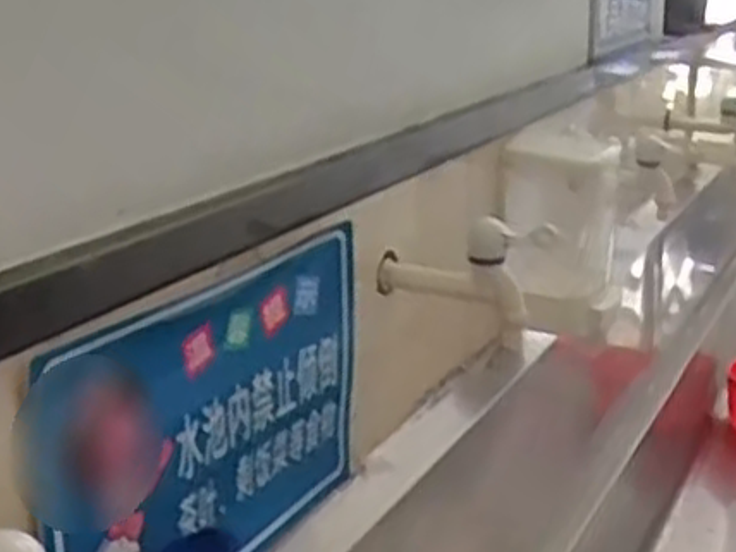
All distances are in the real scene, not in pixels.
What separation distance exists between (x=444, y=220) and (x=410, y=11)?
0.260 metres

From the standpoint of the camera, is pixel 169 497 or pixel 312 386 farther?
pixel 312 386

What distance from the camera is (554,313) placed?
1.098 meters

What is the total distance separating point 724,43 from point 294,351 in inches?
56.08

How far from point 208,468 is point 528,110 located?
65.7 cm

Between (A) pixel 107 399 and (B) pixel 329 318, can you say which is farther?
(B) pixel 329 318

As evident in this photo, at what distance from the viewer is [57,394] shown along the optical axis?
557 millimetres

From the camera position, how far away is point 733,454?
1.858m

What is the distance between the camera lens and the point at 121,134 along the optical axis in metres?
0.799

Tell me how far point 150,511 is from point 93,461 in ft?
0.211

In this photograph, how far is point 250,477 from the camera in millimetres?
718

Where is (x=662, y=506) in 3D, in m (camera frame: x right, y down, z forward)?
(0.493, 0.385, 1.839)

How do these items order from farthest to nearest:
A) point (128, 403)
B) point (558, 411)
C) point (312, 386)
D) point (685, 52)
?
point (685, 52) → point (558, 411) → point (312, 386) → point (128, 403)

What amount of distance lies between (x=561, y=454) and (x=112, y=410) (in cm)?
119.8

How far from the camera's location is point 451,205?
109.0 centimetres

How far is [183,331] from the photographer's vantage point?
2.084ft

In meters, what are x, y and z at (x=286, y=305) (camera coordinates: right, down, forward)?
(-0.053, 0.019, 0.721)

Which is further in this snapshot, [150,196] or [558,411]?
[558,411]

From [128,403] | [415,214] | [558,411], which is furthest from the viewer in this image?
[558,411]

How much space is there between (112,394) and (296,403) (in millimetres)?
182

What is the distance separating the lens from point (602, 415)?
5.737 ft

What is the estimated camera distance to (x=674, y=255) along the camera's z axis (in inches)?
109.51

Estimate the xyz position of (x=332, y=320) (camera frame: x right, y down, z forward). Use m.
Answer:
(-0.024, 0.031, 0.775)
